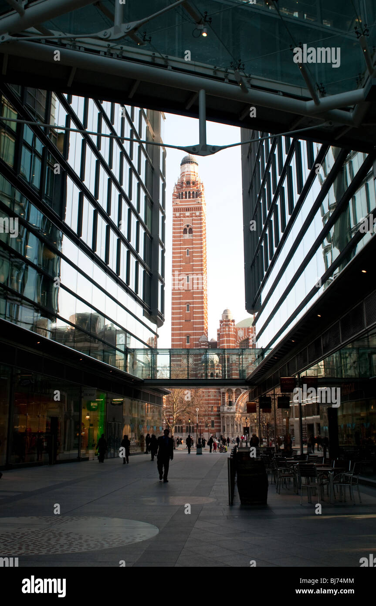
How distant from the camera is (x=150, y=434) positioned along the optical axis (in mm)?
49344

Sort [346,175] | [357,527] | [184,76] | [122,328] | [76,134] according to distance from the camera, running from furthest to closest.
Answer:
[122,328] > [76,134] > [346,175] > [184,76] > [357,527]

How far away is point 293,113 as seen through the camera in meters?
12.6

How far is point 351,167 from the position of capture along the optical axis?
15.6 metres

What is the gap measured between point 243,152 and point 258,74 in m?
37.8

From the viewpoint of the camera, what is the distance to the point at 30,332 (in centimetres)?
2067

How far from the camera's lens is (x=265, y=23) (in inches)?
507

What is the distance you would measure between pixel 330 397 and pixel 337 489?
17.3 feet

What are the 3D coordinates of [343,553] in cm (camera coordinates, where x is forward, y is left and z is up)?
(711, -214, -346)

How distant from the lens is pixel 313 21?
12430 mm

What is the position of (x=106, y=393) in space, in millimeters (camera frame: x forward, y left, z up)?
(35312, 5612, -6165)

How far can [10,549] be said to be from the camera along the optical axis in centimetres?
756

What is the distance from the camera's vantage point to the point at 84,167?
30.1 m

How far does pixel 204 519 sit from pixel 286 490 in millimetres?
6556

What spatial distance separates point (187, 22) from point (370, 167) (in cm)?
605

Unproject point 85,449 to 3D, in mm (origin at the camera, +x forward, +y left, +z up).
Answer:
(31203, 6226, -8877)

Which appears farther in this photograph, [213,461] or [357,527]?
[213,461]

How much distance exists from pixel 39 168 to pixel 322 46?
15.4 meters

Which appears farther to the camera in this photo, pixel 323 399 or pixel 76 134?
pixel 76 134

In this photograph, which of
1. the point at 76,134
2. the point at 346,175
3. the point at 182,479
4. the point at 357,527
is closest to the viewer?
the point at 357,527

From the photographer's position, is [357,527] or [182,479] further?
[182,479]

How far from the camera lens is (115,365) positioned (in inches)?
1395

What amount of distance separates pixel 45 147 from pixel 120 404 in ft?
66.8
